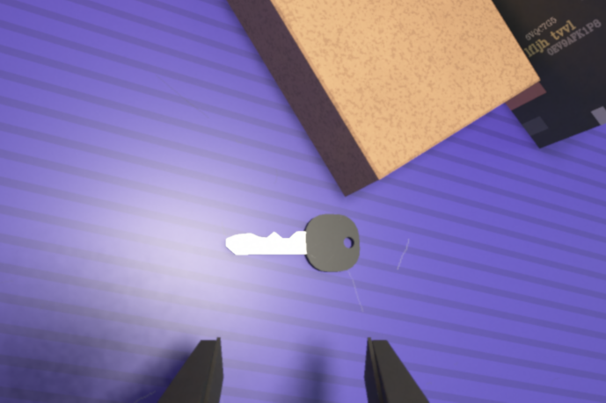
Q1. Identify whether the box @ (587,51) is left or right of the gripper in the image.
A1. Right for the box @ (587,51).

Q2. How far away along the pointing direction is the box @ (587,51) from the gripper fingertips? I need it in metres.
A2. Something like 0.077m.

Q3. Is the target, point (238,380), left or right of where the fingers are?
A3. Left, as far as I can tell.

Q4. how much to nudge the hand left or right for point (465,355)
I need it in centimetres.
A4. Estimate: 6.3cm right.

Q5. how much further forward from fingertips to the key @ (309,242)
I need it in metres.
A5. I'd say 0.047m.

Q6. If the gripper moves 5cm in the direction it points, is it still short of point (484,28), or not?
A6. Yes

